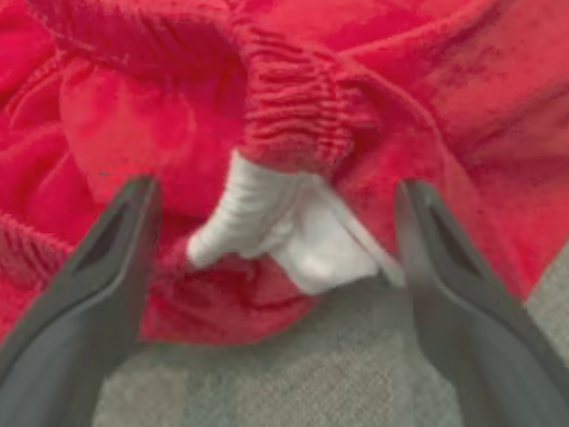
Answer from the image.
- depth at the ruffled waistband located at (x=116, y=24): 12.8 cm
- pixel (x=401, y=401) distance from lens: 13.7 cm
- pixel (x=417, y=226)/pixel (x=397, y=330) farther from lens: Pixel (x=397, y=330)
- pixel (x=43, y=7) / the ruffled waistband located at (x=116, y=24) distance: 2.5 cm
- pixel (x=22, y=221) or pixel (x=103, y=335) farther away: Pixel (x=22, y=221)
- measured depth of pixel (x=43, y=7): 13.8 cm
